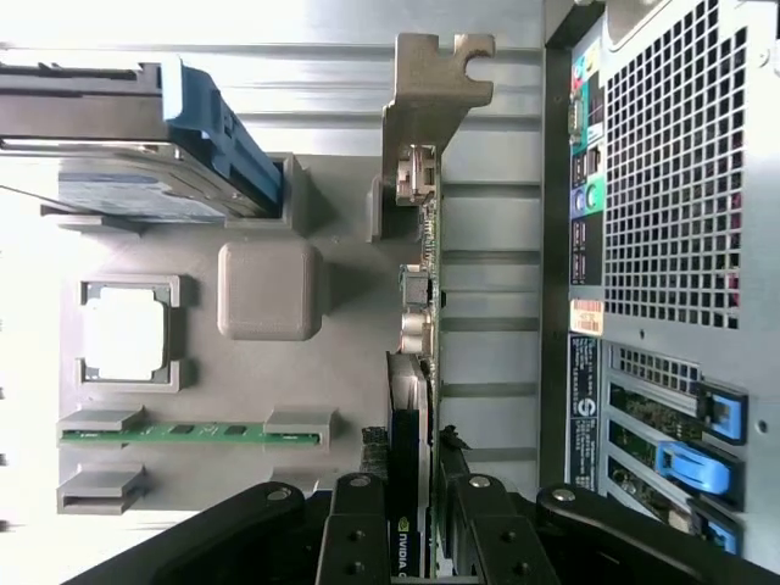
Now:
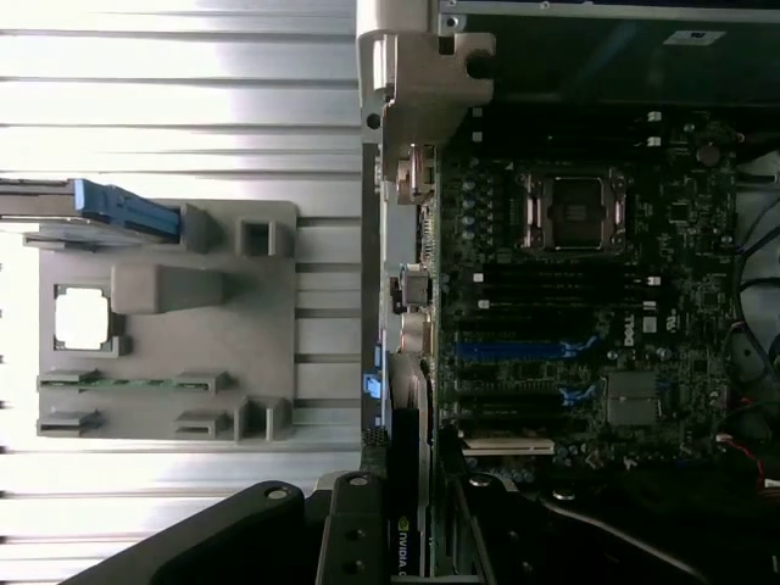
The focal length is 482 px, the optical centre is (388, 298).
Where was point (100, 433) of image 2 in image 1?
[152, 504]
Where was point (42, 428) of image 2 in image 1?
[64, 502]
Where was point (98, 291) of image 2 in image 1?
[148, 293]
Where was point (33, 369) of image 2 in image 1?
[50, 412]
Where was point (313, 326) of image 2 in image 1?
[462, 342]
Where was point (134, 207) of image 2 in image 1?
[242, 143]
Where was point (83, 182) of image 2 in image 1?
[181, 65]
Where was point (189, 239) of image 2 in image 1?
[294, 212]
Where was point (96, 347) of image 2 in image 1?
[146, 377]
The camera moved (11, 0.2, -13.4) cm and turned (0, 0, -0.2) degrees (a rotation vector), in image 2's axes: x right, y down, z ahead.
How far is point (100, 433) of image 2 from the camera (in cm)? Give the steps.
Match in image 1: (152, 504)
Lens distortion: small
With the camera's turn undone = (152, 504) rotated by (0, 0, 0.2) degrees = (151, 503)
Parallax in y = 503 − 433 = 70 px
Pixels from centre = 503 − 298 = 205 px
Depth = (focal length × move down − pixels from centre × move ahead) / parallax = (482 × 0.2 − 205 × (-13.4)) / 70 = (96.4 − (-2747)) / 70 = 2843.4 / 70 = 40.6 cm
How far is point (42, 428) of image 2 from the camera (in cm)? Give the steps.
Match in image 1: (64, 502)
Lens distortion: small
With the camera's turn undone = (64, 502) rotated by (0, 0, 0.2) degrees = (63, 501)
Parallax in y = 501 − 428 = 73 px
Pixels from centre = 501 − 298 = 203 px
Depth = (focal length × move down − pixels from centre × move ahead) / parallax = (482 × 0.2 − 203 × (-13.4)) / 73 = (96.4 − (-2720.2)) / 73 = 2816.6 / 73 = 38.6 cm
